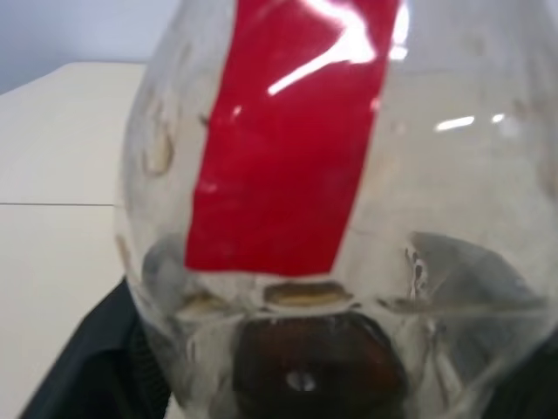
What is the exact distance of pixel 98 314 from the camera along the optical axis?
2.62 inches

